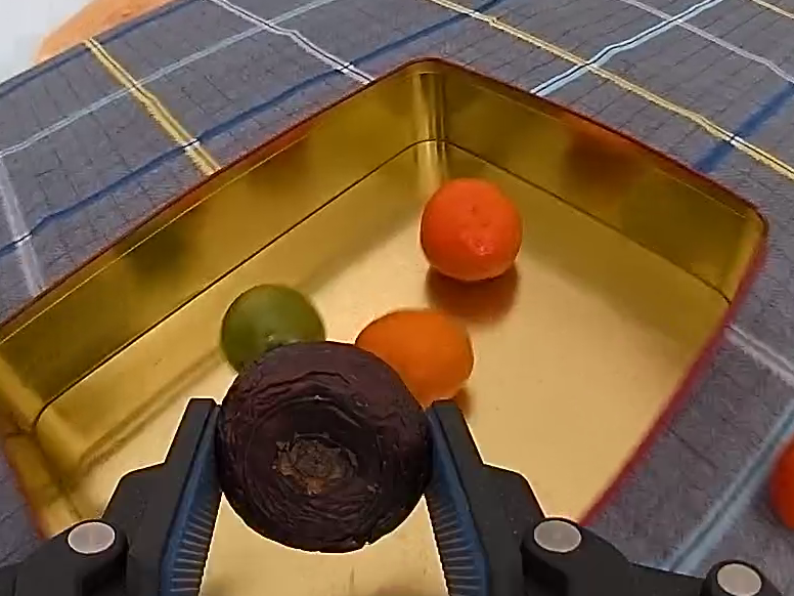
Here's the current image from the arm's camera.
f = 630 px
If the photo is flipped horizontally, on which side of the orange at <470, 222> would the dark wrinkled round fruit at <322, 435> appear: left or right? Answer in JSON. -> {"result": "right"}
A hand reaching in from which edge of the photo is less likely to knock the plaid cloth at <720, 47>, left or right? Answer in JSON. -> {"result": "left"}
To tow the dark wrinkled round fruit at <322, 435> farther from the orange at <470, 222>, which way should the robot drag it, left or right? Answer in JSON. -> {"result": "left"}
Suppose a haze effect is added that grows stronger toward the top of the picture; which of the orange at <470, 222> or the dark wrinkled round fruit at <322, 435> looks hazier? Answer in JSON. -> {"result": "the orange"}
